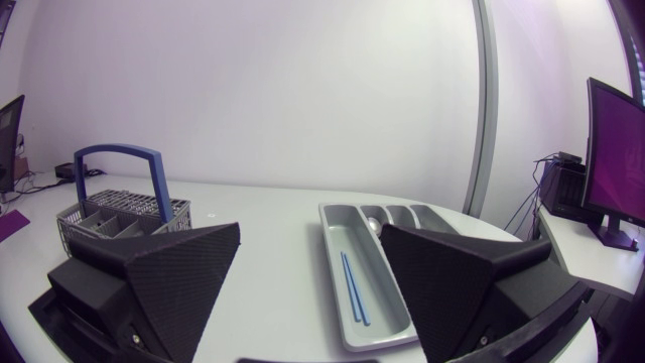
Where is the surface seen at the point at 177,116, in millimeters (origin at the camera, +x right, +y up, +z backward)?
(-512, 203, -742)

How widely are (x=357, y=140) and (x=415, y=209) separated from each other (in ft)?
1.124

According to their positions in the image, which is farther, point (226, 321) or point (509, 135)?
point (509, 135)

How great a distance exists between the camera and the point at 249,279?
328 millimetres

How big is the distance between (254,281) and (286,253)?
100mm

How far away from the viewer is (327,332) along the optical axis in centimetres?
23.5

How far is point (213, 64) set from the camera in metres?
0.706

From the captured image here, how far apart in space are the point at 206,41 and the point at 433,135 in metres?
0.931

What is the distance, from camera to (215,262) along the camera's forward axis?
0.244 feet

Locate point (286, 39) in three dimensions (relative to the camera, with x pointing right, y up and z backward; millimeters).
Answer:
(-92, 450, -699)

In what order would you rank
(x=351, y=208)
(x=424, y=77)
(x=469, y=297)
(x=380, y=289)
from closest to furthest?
(x=469, y=297), (x=380, y=289), (x=351, y=208), (x=424, y=77)

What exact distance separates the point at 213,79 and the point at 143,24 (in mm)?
495

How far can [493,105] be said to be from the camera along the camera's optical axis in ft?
1.688

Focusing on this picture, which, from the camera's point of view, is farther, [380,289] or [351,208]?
[351,208]

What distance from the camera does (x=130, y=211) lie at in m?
0.248

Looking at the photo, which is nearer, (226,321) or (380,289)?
(226,321)

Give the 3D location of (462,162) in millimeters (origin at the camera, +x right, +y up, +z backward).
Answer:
(624, 30, -817)

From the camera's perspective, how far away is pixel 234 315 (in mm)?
249

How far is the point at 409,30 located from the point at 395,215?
67.7 cm

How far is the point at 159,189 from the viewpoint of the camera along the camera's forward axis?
0.760 feet

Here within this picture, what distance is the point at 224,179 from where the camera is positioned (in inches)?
31.69

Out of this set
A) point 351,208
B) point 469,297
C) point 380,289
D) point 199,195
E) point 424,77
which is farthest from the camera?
point 424,77

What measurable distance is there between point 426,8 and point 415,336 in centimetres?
102.1
